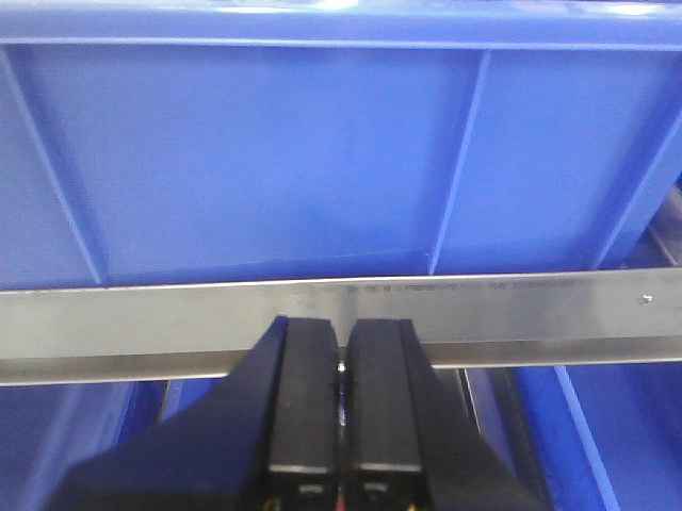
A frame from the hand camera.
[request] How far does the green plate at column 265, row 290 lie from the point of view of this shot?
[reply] I don't see the green plate anywhere in the frame.
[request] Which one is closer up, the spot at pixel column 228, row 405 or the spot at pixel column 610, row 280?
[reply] The spot at pixel column 228, row 405.
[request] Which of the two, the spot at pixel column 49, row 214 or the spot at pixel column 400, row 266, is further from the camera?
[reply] The spot at pixel column 400, row 266.
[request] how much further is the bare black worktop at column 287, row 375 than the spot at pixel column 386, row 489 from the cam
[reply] I don't see the bare black worktop anywhere in the frame.
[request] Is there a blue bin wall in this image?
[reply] Yep.
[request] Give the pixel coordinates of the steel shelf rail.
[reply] column 512, row 309
